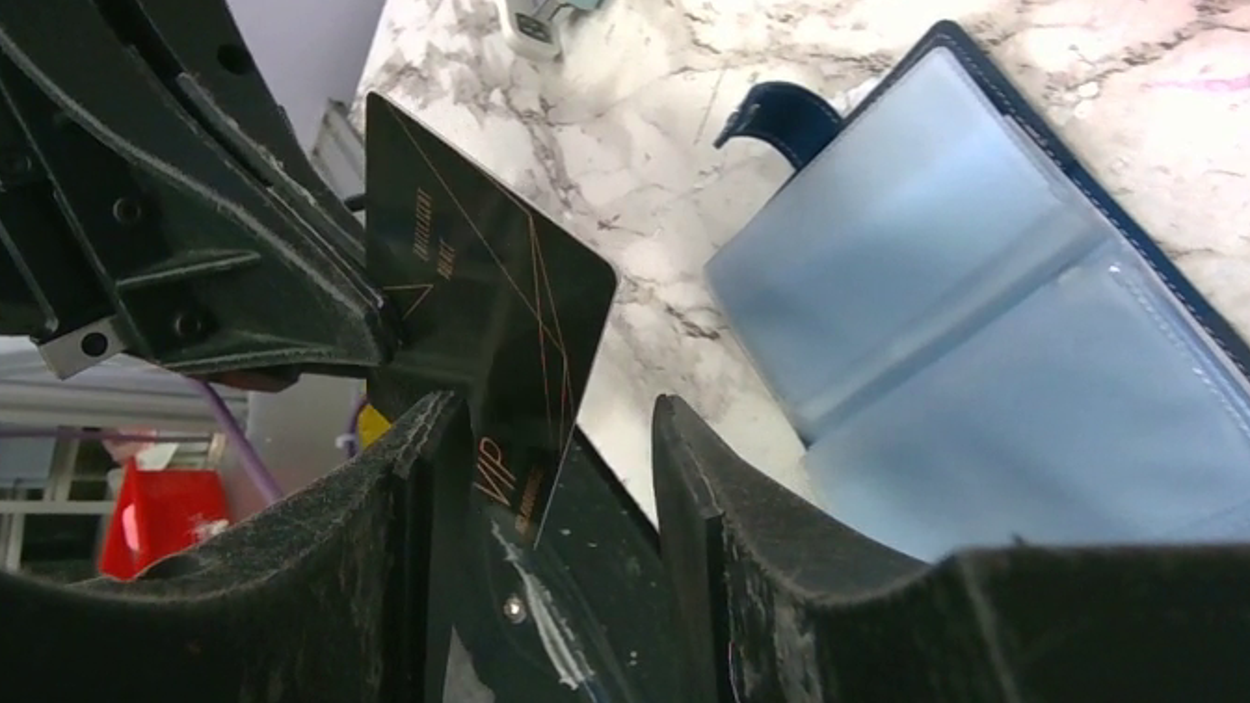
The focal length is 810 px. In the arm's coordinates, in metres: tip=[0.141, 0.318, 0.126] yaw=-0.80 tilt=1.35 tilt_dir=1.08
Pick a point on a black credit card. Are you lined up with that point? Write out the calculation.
Black credit card: at (497, 285)
Where the gripper would land if lowered straight down: (558, 411)
Error right in the image: about 0.013 m, after correcting for the viewing angle (in raw pixels, the point is left of the landing spot)
Error up in the image: about 0.016 m
Image right, in the arm's axes = (cos(yaw), sin(yaw)) = (cos(-0.80), sin(-0.80)) = (0.697, -0.717)
Image up, in the arm's axes = (-sin(yaw), cos(yaw)) = (0.717, 0.697)
Move = error right * image right + error up * image up = 0.013 * (0.697, -0.717) + 0.016 * (0.717, 0.697) = (0.021, 0.002) m
New position = tip + move = (0.141, 0.318) + (0.021, 0.002) = (0.162, 0.320) m
Length of the move = sqrt(0.021^2 + 0.002^2) = 0.021 m
Lined up (within 0.02 m)? 0.021 >= 0.02, so no
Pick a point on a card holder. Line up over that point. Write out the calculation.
Card holder: at (1027, 398)
Where the gripper would land if lowered straight down: (558, 411)
Error right in the image: about 0.039 m
Error up in the image: about 0.008 m
Image right, in the arm's axes = (cos(yaw), sin(yaw)) = (cos(-0.80), sin(-0.80)) = (0.697, -0.717)
Image up, in the arm's axes = (-sin(yaw), cos(yaw)) = (0.717, 0.697)
Move = error right * image right + error up * image up = 0.039 * (0.697, -0.717) + 0.008 * (0.717, 0.697) = (0.033, -0.022) m
New position = tip + move = (0.141, 0.318) + (0.033, -0.022) = (0.174, 0.296) m
Length of the move = sqrt(0.033^2 + (-0.022)^2) = 0.040 m
Lined up already (within 0.02 m)? 0.040 >= 0.02, so no
